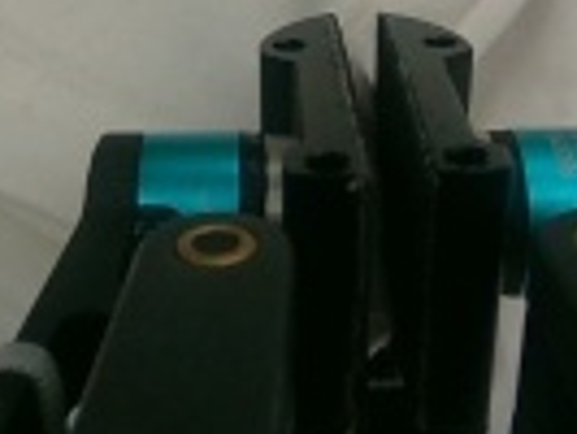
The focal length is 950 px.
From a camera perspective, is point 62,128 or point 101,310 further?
point 62,128

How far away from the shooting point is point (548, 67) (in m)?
0.136

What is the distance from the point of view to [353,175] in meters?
0.081

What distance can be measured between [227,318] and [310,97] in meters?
0.033

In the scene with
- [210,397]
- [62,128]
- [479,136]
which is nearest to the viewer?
[210,397]

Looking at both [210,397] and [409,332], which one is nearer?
[210,397]

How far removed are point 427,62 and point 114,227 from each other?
1.41 inches

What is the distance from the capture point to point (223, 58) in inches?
5.60

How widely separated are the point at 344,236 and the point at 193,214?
0.046ft

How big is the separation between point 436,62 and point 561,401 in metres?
0.037

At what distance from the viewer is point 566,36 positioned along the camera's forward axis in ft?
0.457

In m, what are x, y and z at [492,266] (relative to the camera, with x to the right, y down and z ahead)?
(0.017, 0.004, 0.083)

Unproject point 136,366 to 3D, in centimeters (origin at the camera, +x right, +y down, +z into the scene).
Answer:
(-1.0, 0.9, 6.1)

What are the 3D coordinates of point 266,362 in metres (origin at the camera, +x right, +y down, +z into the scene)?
(-0.001, 0.009, 0.062)

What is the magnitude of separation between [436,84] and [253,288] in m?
0.034

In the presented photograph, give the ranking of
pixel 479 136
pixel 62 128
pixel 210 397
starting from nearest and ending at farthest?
pixel 210 397, pixel 479 136, pixel 62 128

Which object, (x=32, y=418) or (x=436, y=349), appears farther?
(x=436, y=349)

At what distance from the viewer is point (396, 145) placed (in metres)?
0.094

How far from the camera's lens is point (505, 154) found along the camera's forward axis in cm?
8.1

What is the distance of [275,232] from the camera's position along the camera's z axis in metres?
0.075

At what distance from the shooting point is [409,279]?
0.088m

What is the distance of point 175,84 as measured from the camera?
0.457ft
